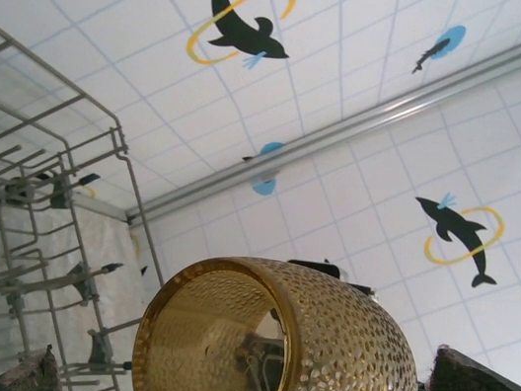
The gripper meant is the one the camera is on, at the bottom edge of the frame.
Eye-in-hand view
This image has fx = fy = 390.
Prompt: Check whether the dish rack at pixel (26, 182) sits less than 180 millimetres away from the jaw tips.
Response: no

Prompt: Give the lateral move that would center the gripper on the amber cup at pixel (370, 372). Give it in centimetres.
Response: right: 3.4 centimetres

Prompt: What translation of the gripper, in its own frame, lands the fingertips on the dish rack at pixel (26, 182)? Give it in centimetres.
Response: left: 24.9 centimetres, down: 7.2 centimetres and forward: 35.0 centimetres

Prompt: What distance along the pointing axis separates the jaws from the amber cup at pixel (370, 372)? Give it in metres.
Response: 0.006 metres

